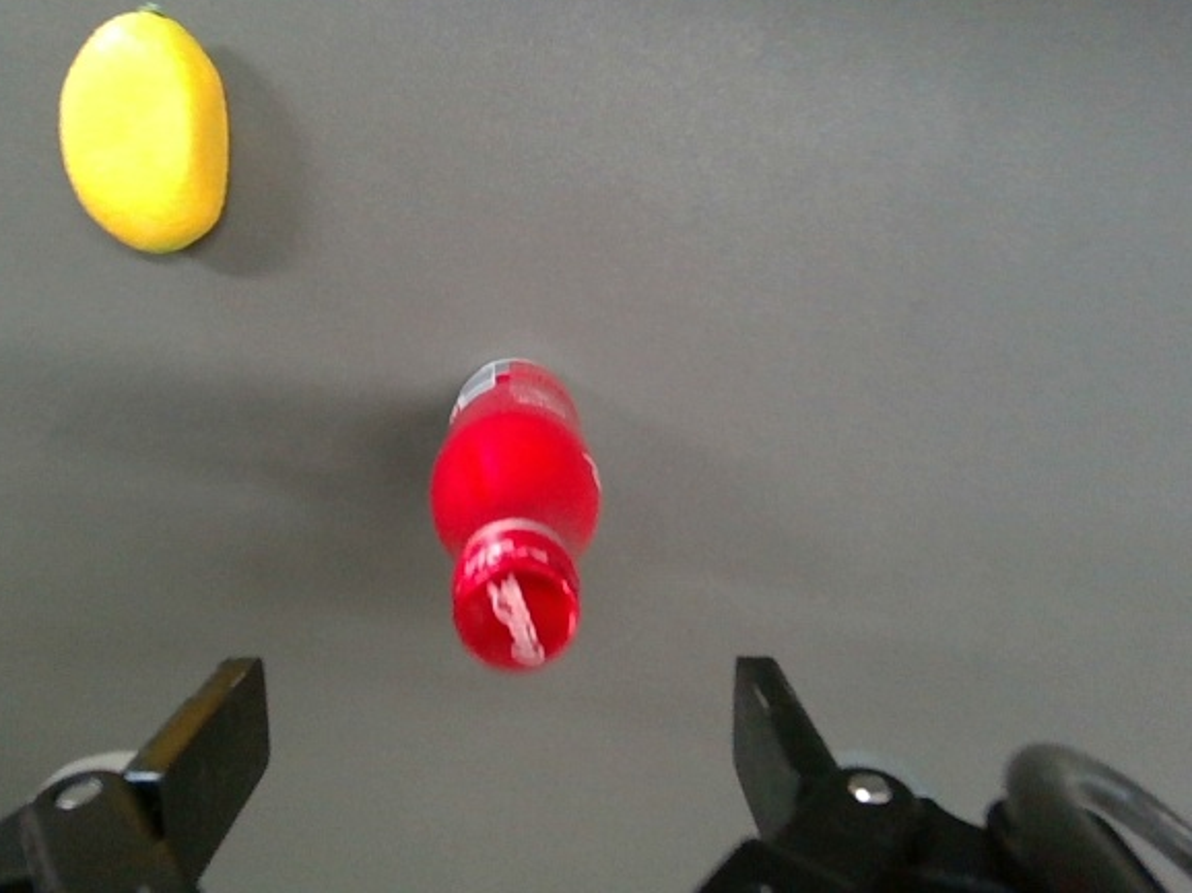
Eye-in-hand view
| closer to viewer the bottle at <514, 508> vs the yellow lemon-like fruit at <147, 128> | bottle |
